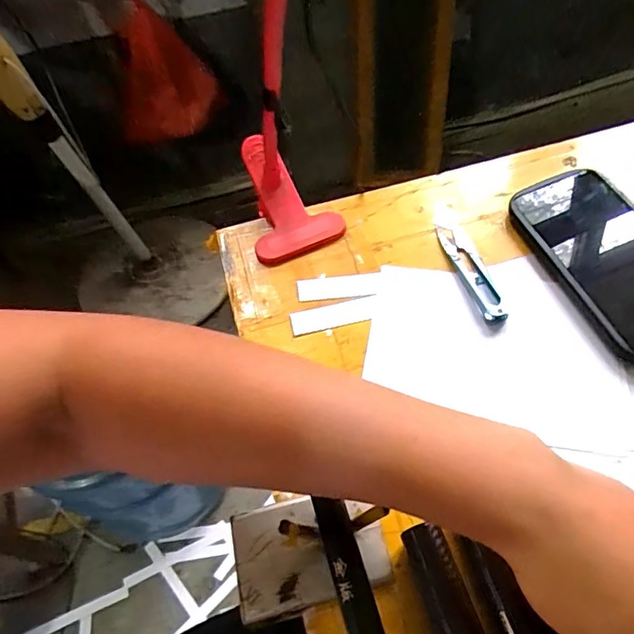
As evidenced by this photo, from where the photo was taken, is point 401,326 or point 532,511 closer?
point 532,511

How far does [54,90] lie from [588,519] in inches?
53.57

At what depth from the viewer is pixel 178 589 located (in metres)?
0.95

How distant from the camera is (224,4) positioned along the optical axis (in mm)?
1174

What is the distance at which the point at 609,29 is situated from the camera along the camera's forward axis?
4.697 feet

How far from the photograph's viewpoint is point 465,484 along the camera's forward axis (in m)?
0.20

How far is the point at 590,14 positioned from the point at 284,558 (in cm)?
165.8

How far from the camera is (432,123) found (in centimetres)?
135.1

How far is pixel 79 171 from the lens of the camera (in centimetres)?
112.8

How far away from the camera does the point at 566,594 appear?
0.19 meters

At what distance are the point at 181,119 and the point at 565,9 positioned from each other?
41.49 inches

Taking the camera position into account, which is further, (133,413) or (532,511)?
(133,413)

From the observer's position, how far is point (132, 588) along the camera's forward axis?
3.125 feet

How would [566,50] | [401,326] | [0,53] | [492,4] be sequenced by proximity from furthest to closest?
[566,50], [492,4], [0,53], [401,326]

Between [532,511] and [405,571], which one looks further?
[405,571]

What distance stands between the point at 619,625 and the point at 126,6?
1.33 metres

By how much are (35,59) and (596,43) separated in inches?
56.62

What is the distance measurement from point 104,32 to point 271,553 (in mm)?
1217

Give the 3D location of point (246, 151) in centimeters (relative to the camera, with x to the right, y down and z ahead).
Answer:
(-5.6, -13.4, 43.5)

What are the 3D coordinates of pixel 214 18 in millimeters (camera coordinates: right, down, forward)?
(-226, -665, 1213)

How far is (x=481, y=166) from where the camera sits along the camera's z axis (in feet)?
1.45

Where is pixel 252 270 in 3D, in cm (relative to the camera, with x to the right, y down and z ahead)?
(-4.9, -3.5, 40.6)

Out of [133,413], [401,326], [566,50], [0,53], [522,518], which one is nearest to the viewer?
[522,518]
